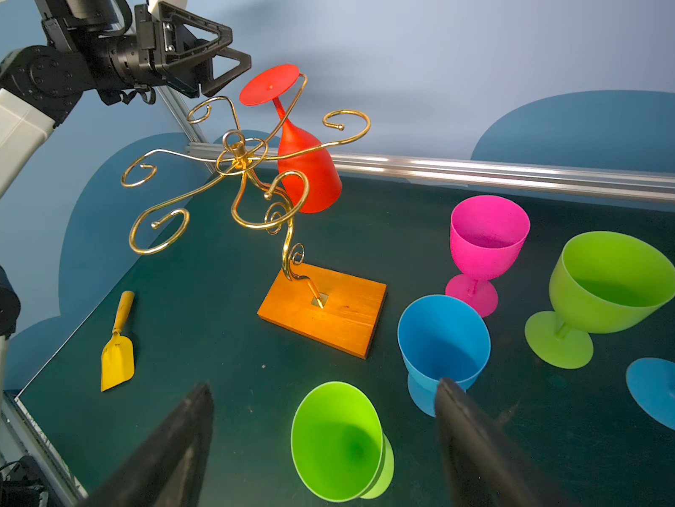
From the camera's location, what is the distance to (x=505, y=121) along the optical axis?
49.6cm

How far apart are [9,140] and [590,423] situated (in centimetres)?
72.4

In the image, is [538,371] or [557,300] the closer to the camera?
[557,300]

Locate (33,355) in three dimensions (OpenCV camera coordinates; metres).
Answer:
(-0.725, 0.226, 0.635)

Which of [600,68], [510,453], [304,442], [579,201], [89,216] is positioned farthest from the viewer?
[89,216]

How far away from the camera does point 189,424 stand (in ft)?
0.26

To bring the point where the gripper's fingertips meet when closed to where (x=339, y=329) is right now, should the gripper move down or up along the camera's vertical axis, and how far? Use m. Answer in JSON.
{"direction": "down", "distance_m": 0.071}

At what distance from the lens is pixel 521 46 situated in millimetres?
411

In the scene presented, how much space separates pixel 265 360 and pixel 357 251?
26.3cm

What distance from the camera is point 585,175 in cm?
47.0

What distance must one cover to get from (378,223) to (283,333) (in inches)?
11.34

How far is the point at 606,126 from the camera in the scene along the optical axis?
446 millimetres

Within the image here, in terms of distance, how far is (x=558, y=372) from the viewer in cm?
40.6

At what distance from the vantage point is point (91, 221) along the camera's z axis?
0.68 meters

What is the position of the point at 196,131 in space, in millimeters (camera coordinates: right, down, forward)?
(-449, -361, 851)

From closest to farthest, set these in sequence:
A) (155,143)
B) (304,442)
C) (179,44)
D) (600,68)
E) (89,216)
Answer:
(304,442) < (179,44) < (600,68) < (89,216) < (155,143)

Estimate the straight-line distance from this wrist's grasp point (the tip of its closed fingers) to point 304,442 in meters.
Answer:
0.23

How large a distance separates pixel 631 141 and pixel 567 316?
0.30m

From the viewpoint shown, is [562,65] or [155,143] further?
[155,143]

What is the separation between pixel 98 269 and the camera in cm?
71.6

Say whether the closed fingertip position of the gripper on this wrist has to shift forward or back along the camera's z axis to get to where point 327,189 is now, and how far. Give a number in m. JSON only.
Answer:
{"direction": "forward", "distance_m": 0.311}

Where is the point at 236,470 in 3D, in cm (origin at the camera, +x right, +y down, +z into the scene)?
(-14.9, 29.1, 41.7)

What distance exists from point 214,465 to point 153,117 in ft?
2.65

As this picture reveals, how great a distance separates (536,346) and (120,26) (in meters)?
0.68

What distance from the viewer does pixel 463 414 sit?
8.3 centimetres

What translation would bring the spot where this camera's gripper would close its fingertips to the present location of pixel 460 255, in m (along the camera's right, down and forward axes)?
(0.166, -0.044, 0.287)

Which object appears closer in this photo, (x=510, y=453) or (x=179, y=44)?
(x=510, y=453)
